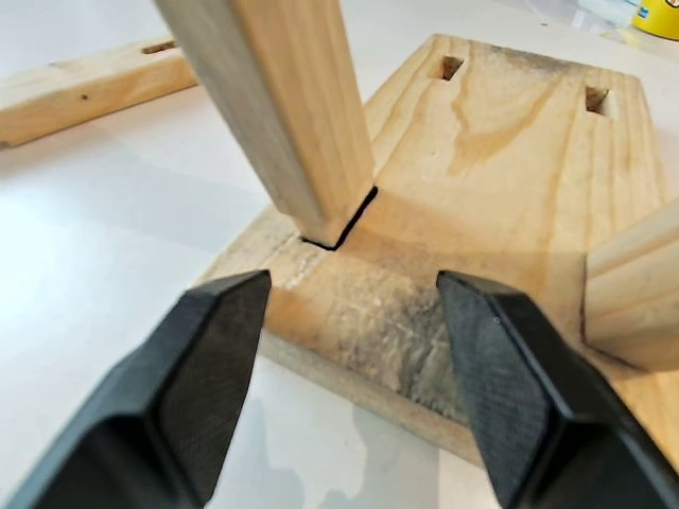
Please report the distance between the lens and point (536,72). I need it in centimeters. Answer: 19.5 cm
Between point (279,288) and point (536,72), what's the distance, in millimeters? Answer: 208 mm
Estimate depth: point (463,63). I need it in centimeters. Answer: 20.1 cm
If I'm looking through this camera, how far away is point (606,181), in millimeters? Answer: 135 mm
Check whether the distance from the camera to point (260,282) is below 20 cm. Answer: yes
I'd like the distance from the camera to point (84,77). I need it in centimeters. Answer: 20.8 cm
